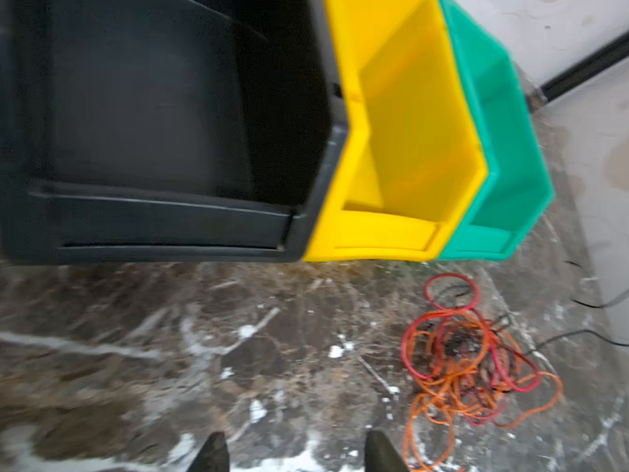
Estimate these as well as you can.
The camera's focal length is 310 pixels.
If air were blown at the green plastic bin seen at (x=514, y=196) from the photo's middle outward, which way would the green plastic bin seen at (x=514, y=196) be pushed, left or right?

Right.

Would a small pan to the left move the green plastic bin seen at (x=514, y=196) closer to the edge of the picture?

Yes.

